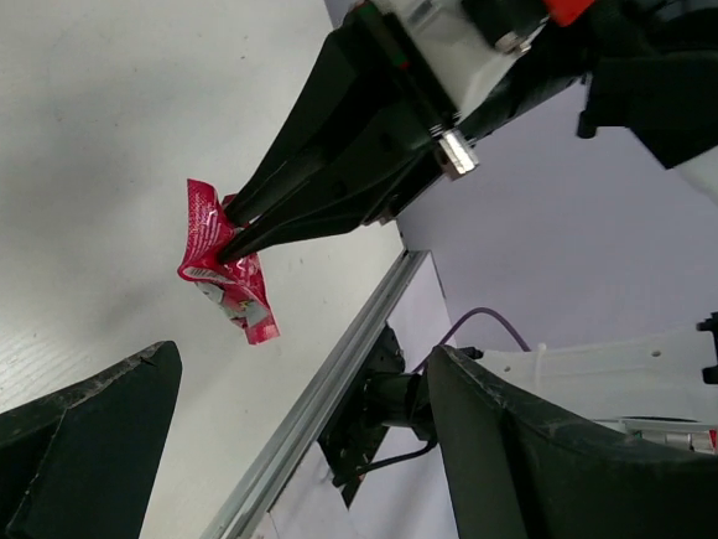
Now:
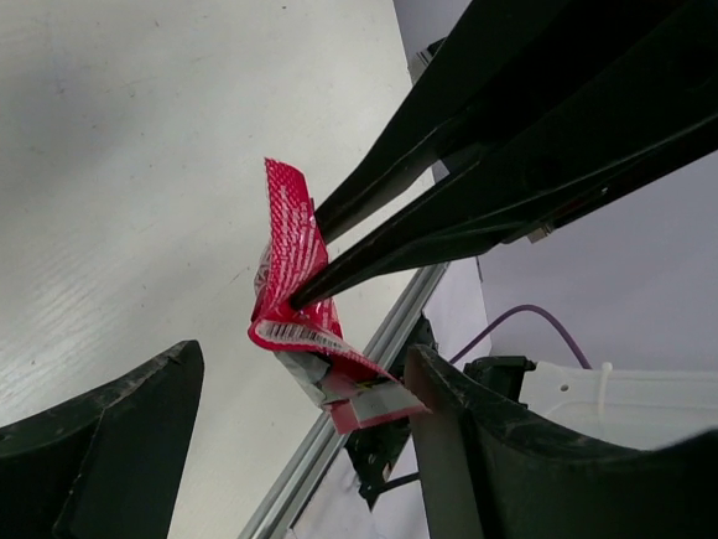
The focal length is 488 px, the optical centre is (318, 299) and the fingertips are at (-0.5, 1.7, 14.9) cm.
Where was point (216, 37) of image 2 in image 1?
[185, 81]
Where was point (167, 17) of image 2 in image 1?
[144, 65]
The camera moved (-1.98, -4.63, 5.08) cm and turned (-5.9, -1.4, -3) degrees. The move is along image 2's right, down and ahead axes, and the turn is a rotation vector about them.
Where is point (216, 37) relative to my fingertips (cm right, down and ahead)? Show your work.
Same point in image 1: (185, 81)
Lens distortion: small
Without the rotation = (185, 81) rotated by (5.9, 1.4, 3) degrees = (204, 12)
Parallax in y = 12 − 37 = -25 px
Pixels from centre = 12 − 299 = -287 px
Depth = (focal length × move down − pixels from centre × move ahead) / parallax = (488 × (-4.63) − (-287) × 5.08) / (-25) = (-2259.44 − (-1457.96)) / (-25) = -801.48 / (-25) = 32.1 cm
Right of the camera ≈ -6.8 cm
Down from the camera ≈ -17.5 cm
From the fingertips = (right, down, depth) − fingertips = (-6.8, -17.5, 32.1) − (-0.5, 1.7, 14.9) = (-6.3, -19.2, 17.2) cm
Between the fingers? no
